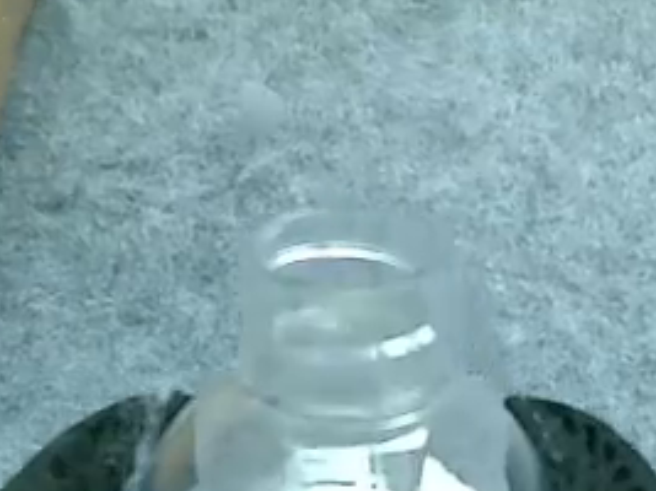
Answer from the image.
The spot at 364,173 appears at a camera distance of 22.2cm.
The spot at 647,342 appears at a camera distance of 22.8cm.
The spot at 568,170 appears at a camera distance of 22.8cm.
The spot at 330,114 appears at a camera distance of 22.2cm.
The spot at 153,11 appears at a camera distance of 21.8cm.
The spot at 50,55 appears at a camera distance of 21.5cm.
